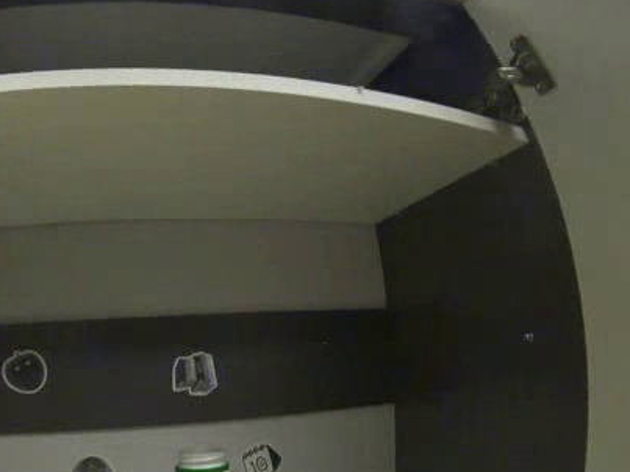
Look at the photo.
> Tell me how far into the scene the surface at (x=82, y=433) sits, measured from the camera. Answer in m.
0.392 m
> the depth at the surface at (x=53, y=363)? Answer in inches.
16.0 in
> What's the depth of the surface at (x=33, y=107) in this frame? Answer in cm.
26.4 cm
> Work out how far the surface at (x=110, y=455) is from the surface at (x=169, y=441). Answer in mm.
61 mm
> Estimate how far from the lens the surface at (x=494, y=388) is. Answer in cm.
40.7 cm
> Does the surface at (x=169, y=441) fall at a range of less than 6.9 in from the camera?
no
